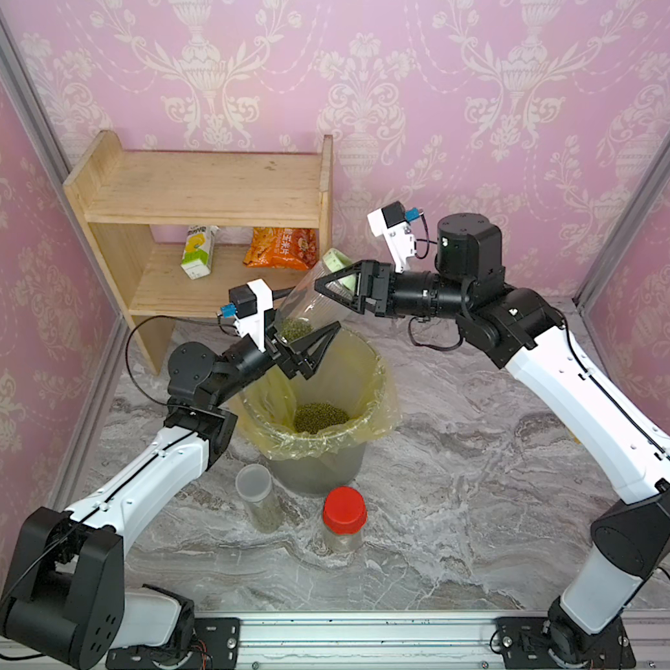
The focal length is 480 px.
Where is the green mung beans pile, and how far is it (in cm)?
(309, 418), 97.2 cm
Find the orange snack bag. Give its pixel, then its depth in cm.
(267, 247), 97.2 cm
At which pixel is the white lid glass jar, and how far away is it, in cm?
(254, 482), 74.2 cm
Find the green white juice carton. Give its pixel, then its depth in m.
(199, 241), 0.971 m
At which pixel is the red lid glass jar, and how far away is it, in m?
(345, 510), 0.761 m
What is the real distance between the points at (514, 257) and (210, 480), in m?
0.859
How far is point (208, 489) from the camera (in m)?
0.920
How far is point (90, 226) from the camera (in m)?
0.774
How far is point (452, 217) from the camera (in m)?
0.556
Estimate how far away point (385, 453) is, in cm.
96.4
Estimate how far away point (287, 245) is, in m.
0.972
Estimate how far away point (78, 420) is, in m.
1.073
